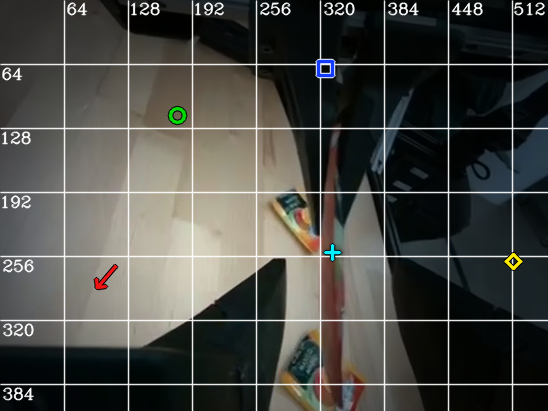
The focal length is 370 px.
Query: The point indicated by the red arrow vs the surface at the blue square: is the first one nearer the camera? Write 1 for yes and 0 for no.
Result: 0
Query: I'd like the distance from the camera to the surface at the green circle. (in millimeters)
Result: 413 mm.
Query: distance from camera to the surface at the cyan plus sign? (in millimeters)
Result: 114 mm.
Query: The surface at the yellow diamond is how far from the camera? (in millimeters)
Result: 2326 mm.
